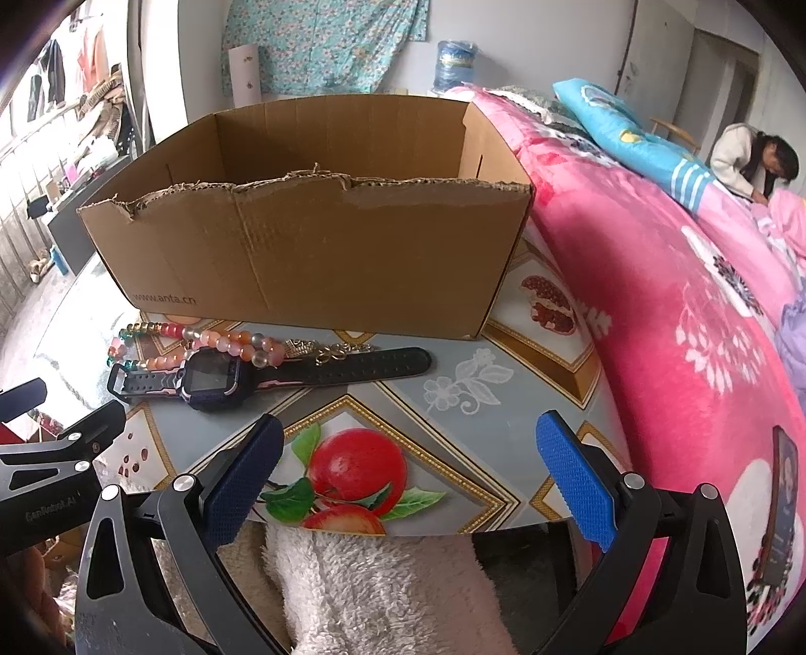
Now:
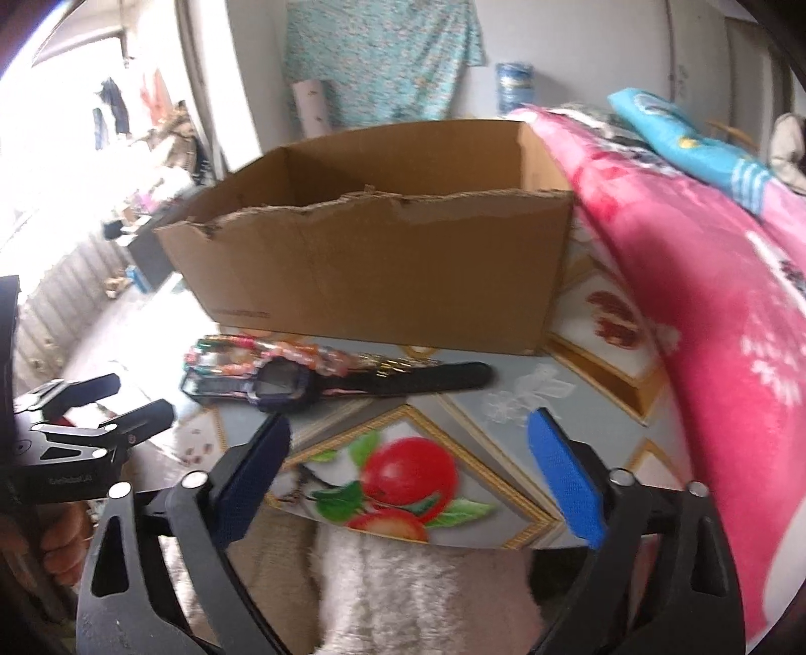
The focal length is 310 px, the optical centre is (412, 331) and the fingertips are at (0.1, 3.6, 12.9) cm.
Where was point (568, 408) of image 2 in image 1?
[508, 394]
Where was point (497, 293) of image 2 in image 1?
[442, 281]
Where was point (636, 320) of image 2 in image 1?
[570, 306]
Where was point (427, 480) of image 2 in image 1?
[378, 472]
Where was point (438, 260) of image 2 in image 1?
[383, 246]
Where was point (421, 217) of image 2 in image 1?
[371, 202]
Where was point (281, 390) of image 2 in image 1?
[215, 385]
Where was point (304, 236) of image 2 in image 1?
[240, 216]
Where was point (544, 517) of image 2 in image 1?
[495, 500]
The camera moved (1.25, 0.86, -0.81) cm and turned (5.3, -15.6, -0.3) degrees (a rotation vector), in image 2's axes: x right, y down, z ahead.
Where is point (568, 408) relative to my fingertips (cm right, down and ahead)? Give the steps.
Same point in image 1: (508, 394)
Lens distortion: too large to triangulate
Estimated depth: about 16.1 cm
Right of the camera: about 9.1 cm
Down from the camera: about 4.5 cm
Offset = (right, down, depth) - fingertips = (9.1, 4.5, 16.1) - (0.1, 3.6, 12.9) = (9.0, 0.9, 3.2) cm
Is that point where the fingertips would close? no
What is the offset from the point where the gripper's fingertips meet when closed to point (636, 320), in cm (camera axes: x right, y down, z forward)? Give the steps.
Same point in image 1: (570, 306)
Lens distortion: too large to triangulate
Estimated depth: about 19.9 cm
Right of the camera: about 17.8 cm
Down from the camera: about -0.9 cm
Offset = (right, down, depth) - fingertips = (17.8, -0.9, 19.9) - (0.1, 3.6, 12.9) = (17.7, -4.5, 7.0) cm
Is that point where the fingertips would close? no
